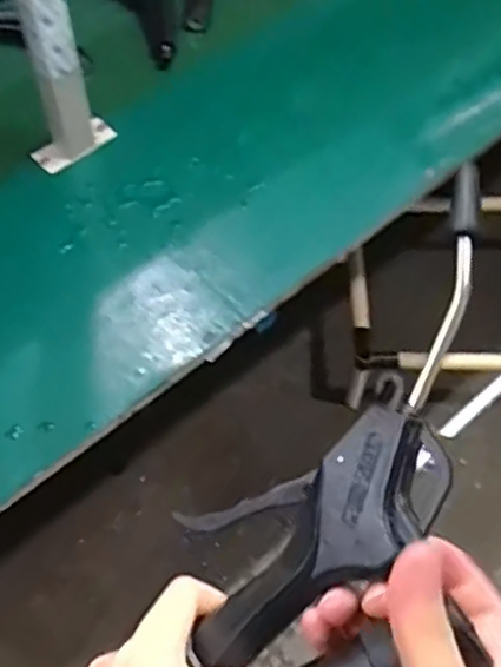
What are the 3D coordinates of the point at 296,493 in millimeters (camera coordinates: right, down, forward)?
(20, 69, 323)

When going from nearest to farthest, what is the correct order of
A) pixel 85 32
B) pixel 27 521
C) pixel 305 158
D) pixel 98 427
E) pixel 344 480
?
pixel 344 480
pixel 98 427
pixel 305 158
pixel 85 32
pixel 27 521

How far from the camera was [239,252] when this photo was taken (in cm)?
82.4

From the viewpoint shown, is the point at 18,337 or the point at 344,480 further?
the point at 18,337

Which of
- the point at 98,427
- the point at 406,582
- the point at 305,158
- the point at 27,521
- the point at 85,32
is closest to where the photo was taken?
the point at 406,582

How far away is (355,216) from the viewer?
0.854 m

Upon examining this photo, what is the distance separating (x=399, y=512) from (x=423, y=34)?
87.4 centimetres

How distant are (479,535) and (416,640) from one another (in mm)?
1274

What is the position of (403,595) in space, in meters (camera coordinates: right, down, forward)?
(0.052, 0.089, 0.254)

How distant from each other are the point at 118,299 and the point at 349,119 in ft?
1.237

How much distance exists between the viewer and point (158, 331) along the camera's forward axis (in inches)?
30.01

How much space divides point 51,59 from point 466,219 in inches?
23.28

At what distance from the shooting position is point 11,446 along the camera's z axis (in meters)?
0.704

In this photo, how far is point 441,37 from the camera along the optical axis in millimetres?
1009

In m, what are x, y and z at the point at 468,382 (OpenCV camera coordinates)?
(0.432, 0.098, 1.503)

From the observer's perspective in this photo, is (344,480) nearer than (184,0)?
Yes

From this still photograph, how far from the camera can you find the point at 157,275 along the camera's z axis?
2.628 feet

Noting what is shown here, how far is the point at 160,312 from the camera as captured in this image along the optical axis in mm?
773

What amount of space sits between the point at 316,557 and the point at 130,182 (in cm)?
64.9

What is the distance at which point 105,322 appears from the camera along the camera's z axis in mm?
769

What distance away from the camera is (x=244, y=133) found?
0.919m

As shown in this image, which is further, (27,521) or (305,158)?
(27,521)

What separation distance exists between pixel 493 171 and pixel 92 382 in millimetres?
1328
